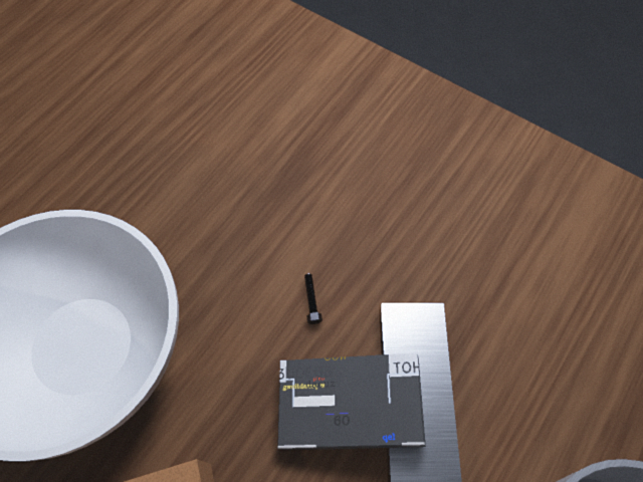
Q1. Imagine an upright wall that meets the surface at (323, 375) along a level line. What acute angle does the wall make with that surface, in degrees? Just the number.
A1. 77

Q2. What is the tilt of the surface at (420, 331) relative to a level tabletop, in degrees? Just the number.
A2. 0

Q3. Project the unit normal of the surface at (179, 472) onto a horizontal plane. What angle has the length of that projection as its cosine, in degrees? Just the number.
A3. 89

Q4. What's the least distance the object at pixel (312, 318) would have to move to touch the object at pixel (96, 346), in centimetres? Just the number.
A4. 9

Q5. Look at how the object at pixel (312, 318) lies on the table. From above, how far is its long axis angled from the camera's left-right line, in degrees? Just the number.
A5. 82

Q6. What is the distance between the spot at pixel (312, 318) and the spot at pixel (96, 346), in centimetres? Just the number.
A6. 15

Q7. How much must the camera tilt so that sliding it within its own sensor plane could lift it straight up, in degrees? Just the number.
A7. 65

